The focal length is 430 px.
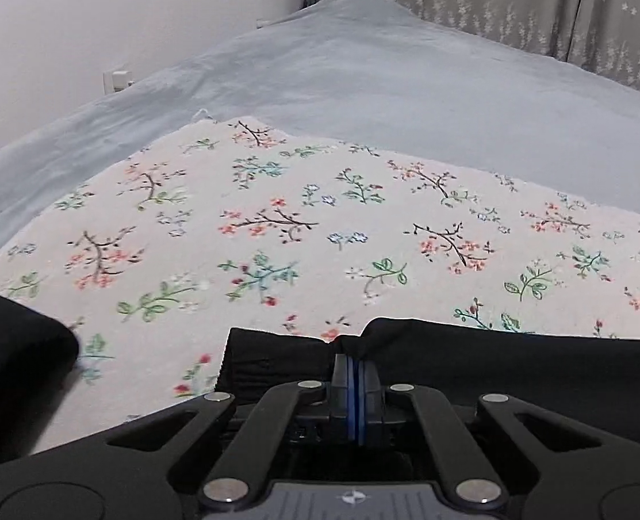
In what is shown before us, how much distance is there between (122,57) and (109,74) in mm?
69

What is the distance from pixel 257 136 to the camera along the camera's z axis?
38.4 cm

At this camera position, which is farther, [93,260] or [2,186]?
[2,186]

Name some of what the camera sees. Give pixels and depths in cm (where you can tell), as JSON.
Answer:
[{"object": "floral cloth", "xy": [309, 230], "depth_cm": 27.0}, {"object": "grey bed", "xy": [424, 92], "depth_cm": 52.4}, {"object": "black pants", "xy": [567, 391]}]

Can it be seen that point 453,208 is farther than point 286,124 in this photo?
No

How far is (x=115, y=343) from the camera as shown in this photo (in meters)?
0.20

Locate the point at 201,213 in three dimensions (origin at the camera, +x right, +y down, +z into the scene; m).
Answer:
(-0.079, -0.031, 0.280)

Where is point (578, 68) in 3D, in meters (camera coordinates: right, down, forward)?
(0.635, -0.486, 0.863)

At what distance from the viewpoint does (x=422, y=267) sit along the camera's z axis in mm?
245

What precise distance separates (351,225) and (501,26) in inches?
74.75

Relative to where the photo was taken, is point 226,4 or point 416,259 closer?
point 416,259

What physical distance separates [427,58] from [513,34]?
4.500ft

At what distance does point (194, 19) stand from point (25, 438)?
1.52m

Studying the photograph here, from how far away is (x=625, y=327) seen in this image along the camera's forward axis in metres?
0.21

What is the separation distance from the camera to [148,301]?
0.714 ft

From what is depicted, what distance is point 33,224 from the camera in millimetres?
263

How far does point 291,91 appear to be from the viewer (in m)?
0.50

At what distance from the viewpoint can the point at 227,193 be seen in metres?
0.30
